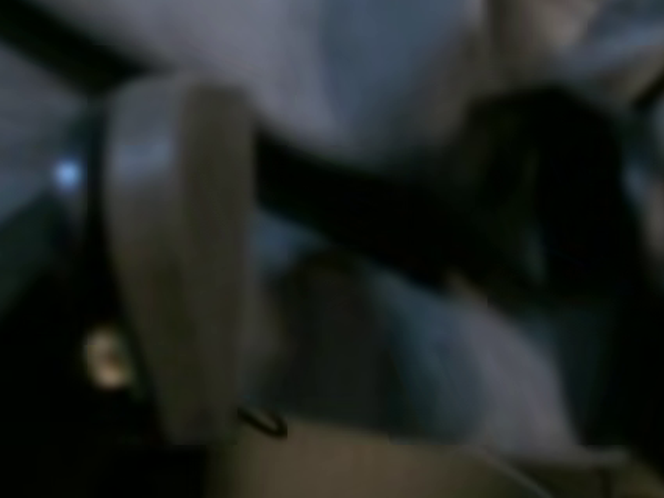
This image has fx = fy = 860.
Please report the distance between the lens and the surface at (661, 46). Give it in meters. Leave out the unit.
Answer:
0.103
How far off is the surface at (132, 117) from whoever took this picture, in meters? Leave out the unit.
Answer:
0.086
Any idea how far the surface at (661, 46) is from the surface at (114, 181), in meters? Leave out the unit.
Answer:
0.067
Let me know the depth of the surface at (114, 181). Give it in meters. Leave out the unit.
Answer:
0.084
